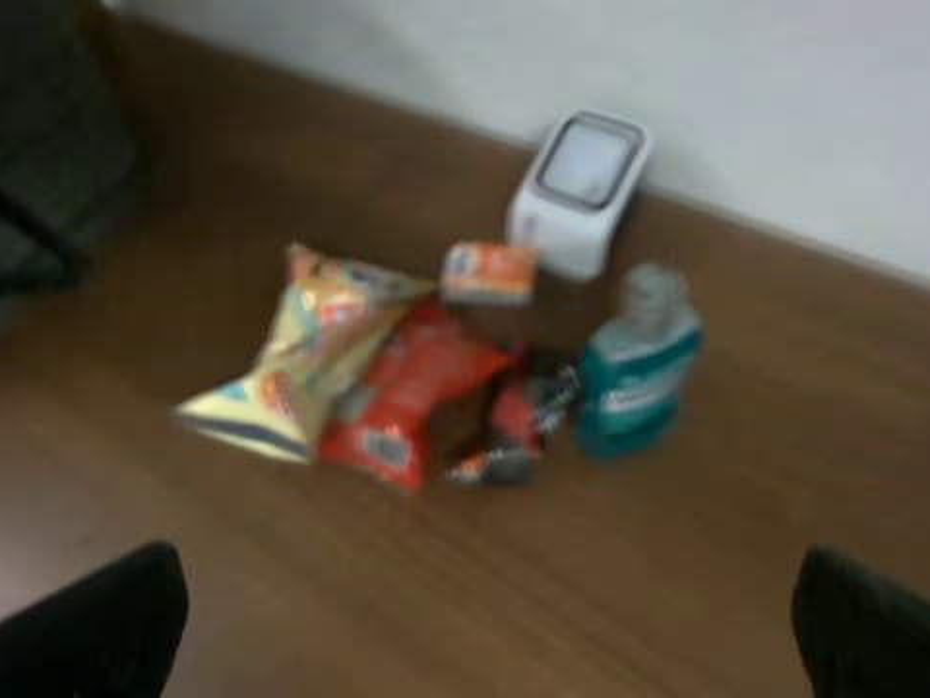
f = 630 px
right or left: which way should the red snack packet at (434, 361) be moved, in this photo, to come into line with the gripper? right
Where the red snack packet at (434, 361) currently is, that's where the snack bag at (347, 299) should go; what's the move in the camera's left/right, up/down and forward/back directions? Roughly is fine. right by 7 cm, down by 5 cm and back by 3 cm
